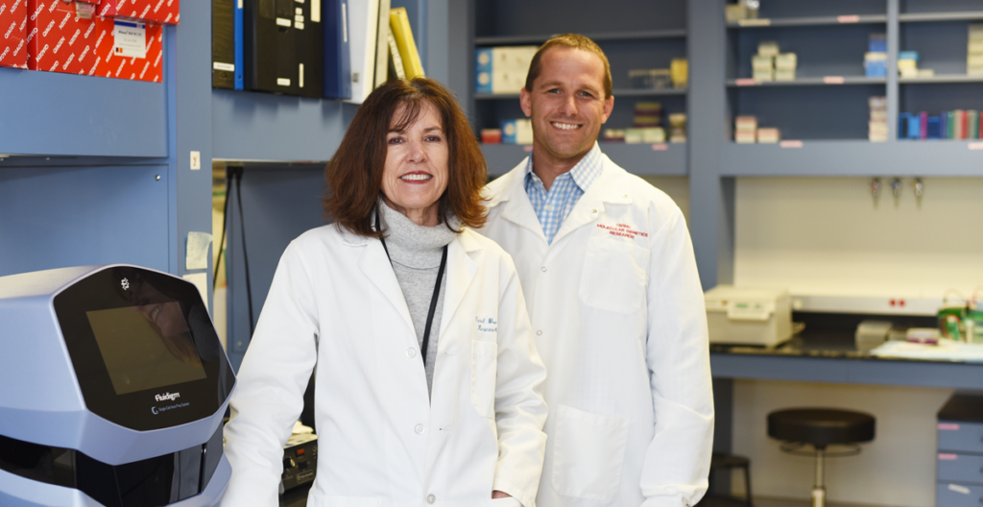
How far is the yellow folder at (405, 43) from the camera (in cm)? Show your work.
Edges: (395, 8), (415, 77)
Actual size ≈ 18.4 cm
Size in the image = √((415 − 395)² + (77 − 8)²) = 72 px
Focal length ≈ 860 px
Depth = focal length × actual size ÷ size in the image = 860 × 18.4 ÷ 72 = 219.8 cm
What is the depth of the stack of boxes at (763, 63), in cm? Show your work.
Edges: (768, 41), (760, 81)
Actual size ≈ 21.0 cm
Size in the image = √((768 − 760)² + (81 − 41)²) = 41 px
Depth = focal length × actual size ÷ size in the image = 860 × 21.0 ÷ 41 = 440.5 cm
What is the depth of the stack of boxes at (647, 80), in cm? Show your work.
Edges: (628, 79), (671, 78)
Actual size ≈ 23.3 cm
Size in the image = √((671 − 628)² + (79 − 78)²) = 43 px
Depth = focal length × actual size ÷ size in the image = 860 × 23.3 ÷ 43 = 466.0 cm
